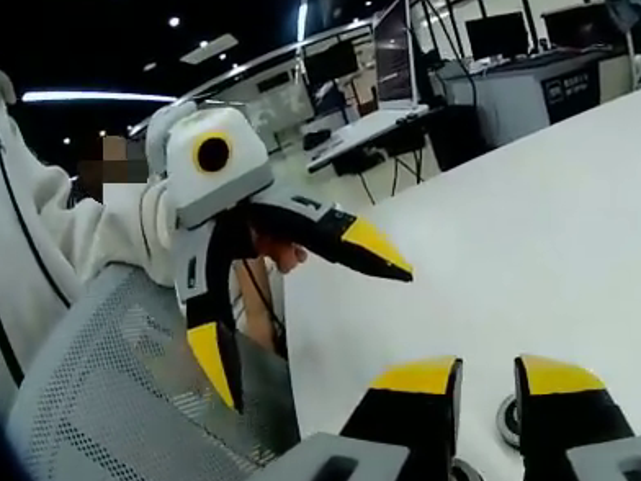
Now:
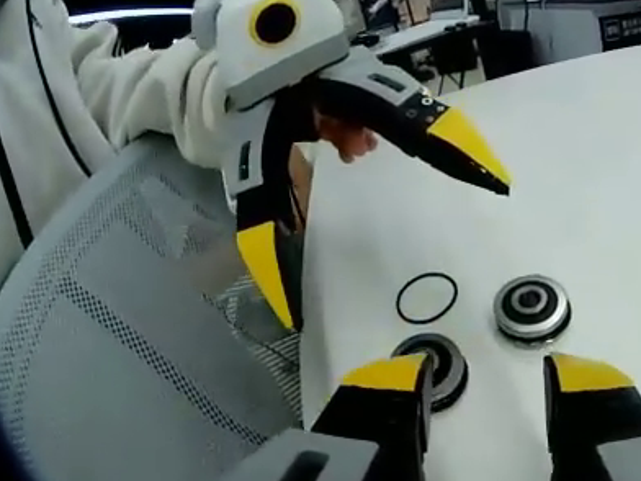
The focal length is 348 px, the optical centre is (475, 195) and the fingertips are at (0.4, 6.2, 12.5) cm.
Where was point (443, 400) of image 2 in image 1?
out of view
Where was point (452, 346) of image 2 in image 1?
[469, 468]
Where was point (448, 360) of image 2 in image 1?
out of view
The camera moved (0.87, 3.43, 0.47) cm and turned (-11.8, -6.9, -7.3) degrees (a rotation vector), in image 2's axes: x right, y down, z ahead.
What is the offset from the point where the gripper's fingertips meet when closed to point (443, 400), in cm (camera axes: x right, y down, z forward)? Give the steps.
Same point in image 1: out of view, so can't triangulate
Estimated depth ≈ 15.1 cm
Right of the camera ≈ -1.6 cm
Down from the camera ≈ 10.2 cm
From the fingertips = (right, down, depth) - fingertips = (-1.6, 10.2, 15.1) - (0.4, 6.2, 12.5) = (-2.0, 4.0, 2.6) cm
Between the fingers? no
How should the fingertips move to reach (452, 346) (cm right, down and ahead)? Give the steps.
Same point in image 1: (469, 468)
Lens distortion: too large to triangulate
Estimated depth ≈ 17.1 cm
Right of the camera ≈ -1.3 cm
Down from the camera ≈ 8.0 cm
From the fingertips = (right, down, depth) - fingertips = (-1.3, 8.0, 17.1) - (0.4, 6.2, 12.5) = (-1.7, 1.8, 4.6) cm
Between the fingers? no
